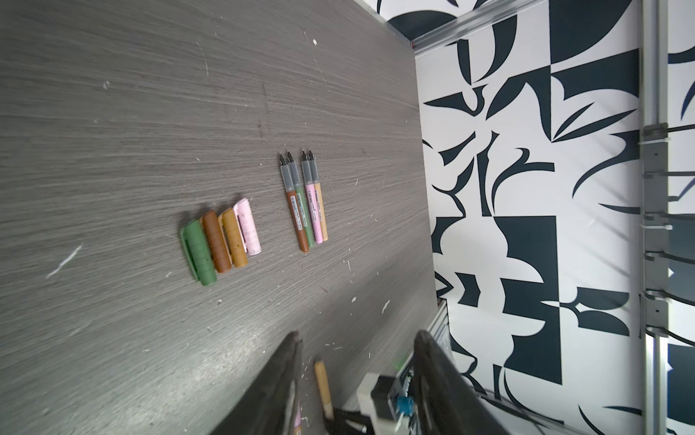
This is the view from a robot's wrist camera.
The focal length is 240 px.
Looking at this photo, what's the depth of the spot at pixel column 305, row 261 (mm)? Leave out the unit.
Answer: 338
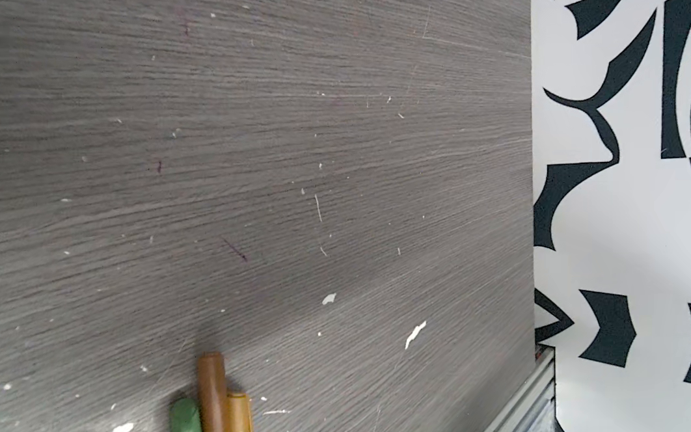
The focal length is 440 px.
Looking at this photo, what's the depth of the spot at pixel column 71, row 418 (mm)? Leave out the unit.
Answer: 178
